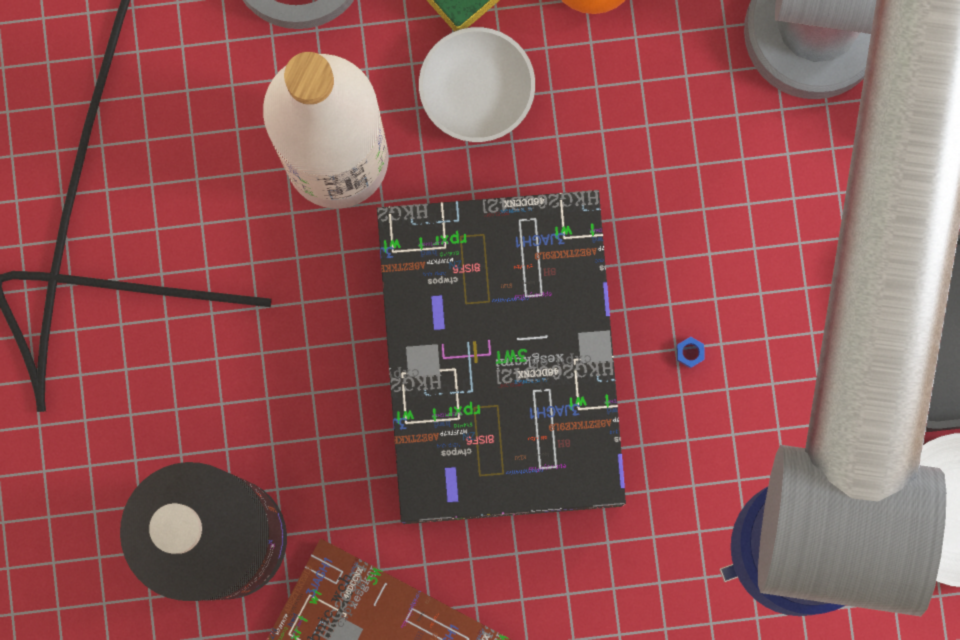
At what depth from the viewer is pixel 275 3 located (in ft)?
6.125

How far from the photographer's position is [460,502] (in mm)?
1787

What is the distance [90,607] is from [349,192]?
35.4cm

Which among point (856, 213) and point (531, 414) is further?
point (531, 414)

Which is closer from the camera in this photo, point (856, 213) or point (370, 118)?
point (856, 213)

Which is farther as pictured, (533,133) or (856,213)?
(533,133)

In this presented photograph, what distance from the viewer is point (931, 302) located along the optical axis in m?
1.290

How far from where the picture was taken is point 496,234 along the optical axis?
71.14 inches

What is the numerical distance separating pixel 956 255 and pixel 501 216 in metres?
0.339

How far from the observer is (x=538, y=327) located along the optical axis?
1.800 metres

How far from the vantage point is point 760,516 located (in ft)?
4.756

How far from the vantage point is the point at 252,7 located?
187.0 centimetres

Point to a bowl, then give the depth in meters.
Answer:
(477, 84), 1.881 meters

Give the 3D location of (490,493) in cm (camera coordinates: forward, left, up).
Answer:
(178.8, -0.7, -12.1)

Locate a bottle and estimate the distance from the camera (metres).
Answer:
[327, 129], 1.654 metres

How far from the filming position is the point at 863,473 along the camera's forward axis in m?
1.302

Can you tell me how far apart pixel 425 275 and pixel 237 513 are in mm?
278

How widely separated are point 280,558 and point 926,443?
0.469 metres

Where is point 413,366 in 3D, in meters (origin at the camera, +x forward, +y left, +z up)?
(1.797, 0.047, -0.033)
